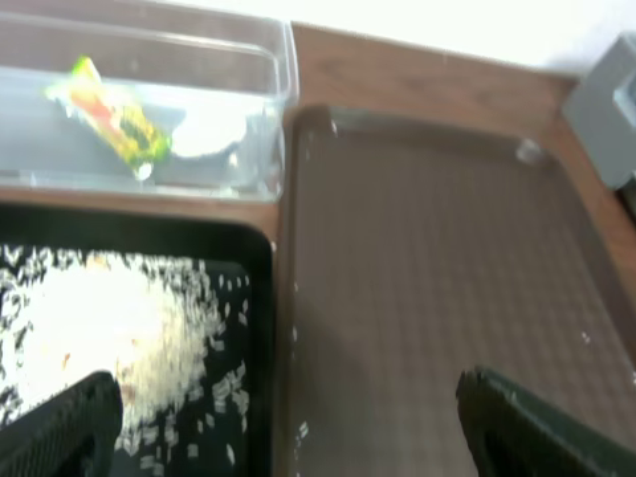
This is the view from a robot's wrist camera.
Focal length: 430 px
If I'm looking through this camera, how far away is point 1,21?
13.9 inches or so.
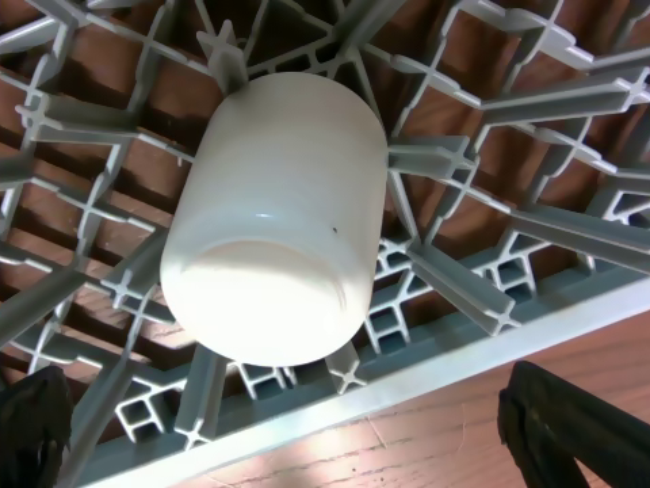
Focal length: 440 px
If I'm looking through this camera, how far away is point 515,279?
9.1 inches or so.
